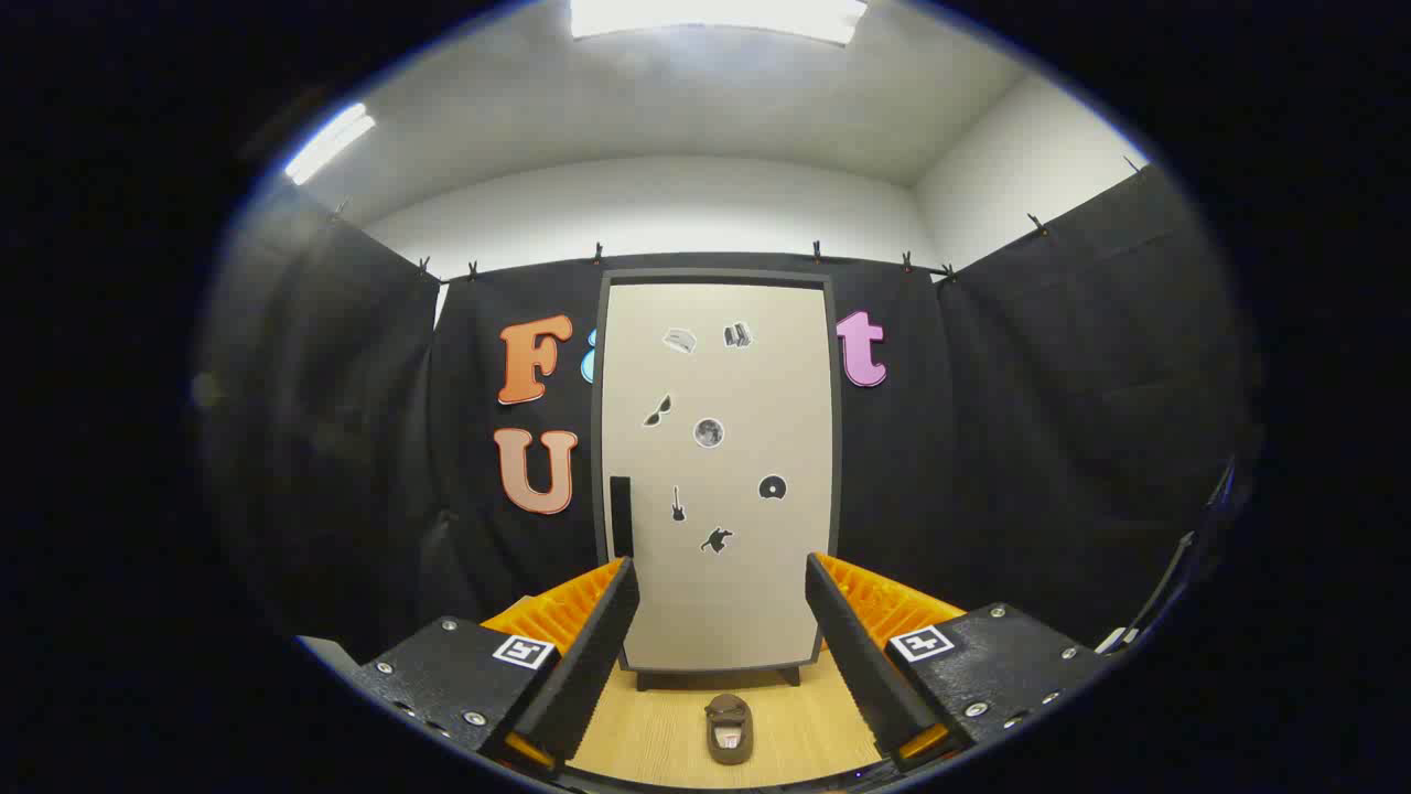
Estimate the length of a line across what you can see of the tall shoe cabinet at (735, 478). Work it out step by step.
True size ≈ 36.3 cm
Edges: (594, 478), (839, 478)
Apparent size = 839 - 594 = 245 px
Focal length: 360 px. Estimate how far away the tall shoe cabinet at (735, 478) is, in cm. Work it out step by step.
Depth = focal length × true size / apparent size = 360 × 36.3 / 245 = 53.3 cm
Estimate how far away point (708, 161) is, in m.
1.570
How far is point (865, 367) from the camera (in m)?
1.105
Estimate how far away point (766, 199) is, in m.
1.551
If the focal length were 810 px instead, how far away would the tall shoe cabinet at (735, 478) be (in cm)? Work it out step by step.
Depth = focal length × true size / apparent size = 810 × 36.3 / 245 = 120.0 cm
